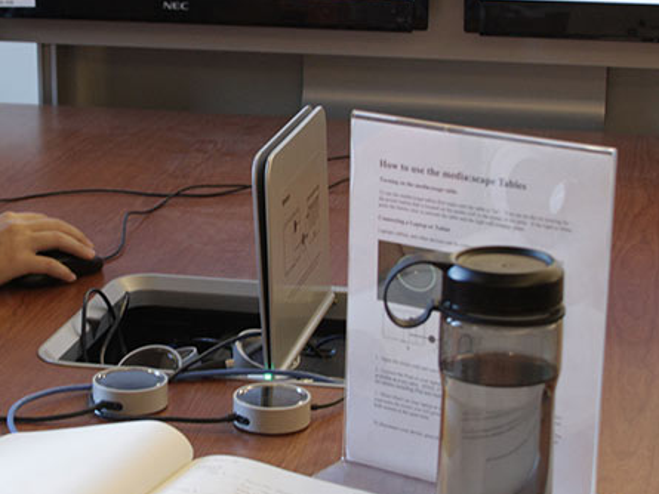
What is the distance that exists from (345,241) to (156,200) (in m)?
0.29

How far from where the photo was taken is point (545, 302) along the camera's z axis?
0.85 metres

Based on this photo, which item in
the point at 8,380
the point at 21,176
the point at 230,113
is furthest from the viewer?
the point at 230,113

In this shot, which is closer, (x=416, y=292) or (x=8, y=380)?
(x=416, y=292)

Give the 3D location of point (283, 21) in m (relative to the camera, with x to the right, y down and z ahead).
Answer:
(-0.07, -0.33, 2.14)

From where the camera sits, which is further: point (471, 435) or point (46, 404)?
point (46, 404)

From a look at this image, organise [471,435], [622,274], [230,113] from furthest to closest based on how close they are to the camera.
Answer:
[230,113], [622,274], [471,435]

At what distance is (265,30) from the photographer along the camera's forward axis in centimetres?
220

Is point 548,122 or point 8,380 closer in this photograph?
point 8,380

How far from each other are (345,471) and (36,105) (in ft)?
4.69

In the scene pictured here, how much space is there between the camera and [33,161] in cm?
204

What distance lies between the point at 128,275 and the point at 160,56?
900 millimetres

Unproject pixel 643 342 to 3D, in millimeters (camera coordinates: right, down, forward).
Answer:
(285, 87, 1400)

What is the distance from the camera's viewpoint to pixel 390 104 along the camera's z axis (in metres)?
2.26

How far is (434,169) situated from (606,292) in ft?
0.45

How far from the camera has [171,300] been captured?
155 cm

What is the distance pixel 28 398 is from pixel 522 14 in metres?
1.10

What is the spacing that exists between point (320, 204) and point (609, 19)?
2.69 feet

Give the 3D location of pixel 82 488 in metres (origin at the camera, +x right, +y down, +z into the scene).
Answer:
(-0.17, 0.17, 1.02)

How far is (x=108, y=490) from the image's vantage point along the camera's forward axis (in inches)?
40.3

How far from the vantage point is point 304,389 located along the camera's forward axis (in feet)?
4.18

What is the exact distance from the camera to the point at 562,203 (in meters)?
0.99

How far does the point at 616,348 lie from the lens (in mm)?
1384
